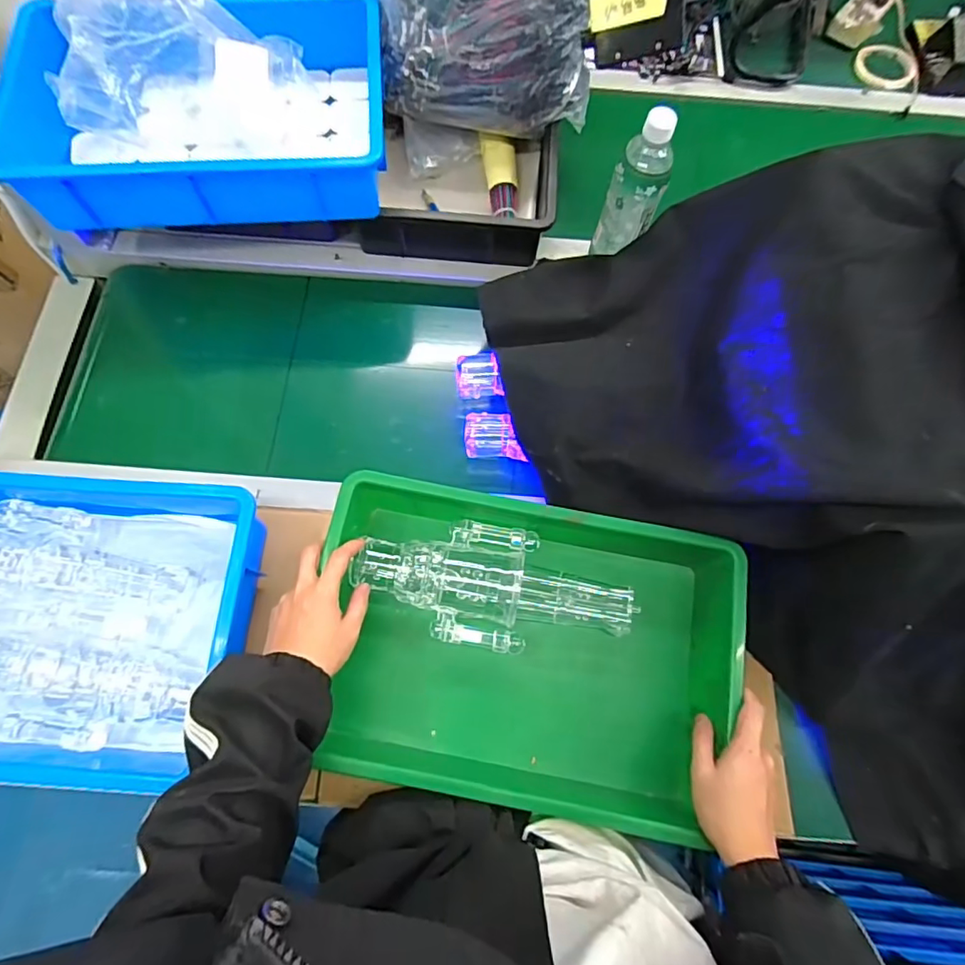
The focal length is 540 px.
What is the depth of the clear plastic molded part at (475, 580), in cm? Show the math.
Opposite edges: (352, 560), (638, 611)
Physical span ≈ 31.0 cm
Apparent span = √((638 − 352)² + (611 − 560)²) = 291 px
Distance = focal length × physical span / apparent span = 540 × 31.0 / 291 = 57.5 cm
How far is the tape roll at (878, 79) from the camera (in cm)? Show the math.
Opposite edges: (852, 67), (917, 67)
Physical span ≈ 10.8 cm
Apparent span = 917 − 852 = 65 px
Distance = focal length × physical span / apparent span = 540 × 10.8 / 65 = 89.7 cm
